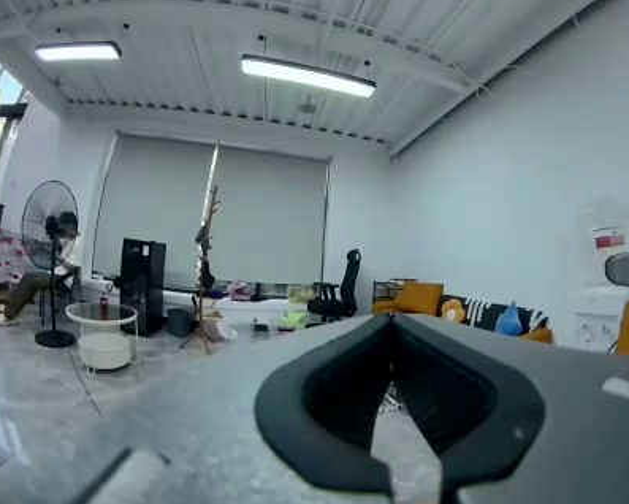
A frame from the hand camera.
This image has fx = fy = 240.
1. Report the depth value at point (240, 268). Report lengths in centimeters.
About 356.5 centimeters
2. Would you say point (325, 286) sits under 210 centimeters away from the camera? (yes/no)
No
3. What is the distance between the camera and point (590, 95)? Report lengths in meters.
About 0.615 meters
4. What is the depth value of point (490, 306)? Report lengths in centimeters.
About 163.4 centimeters
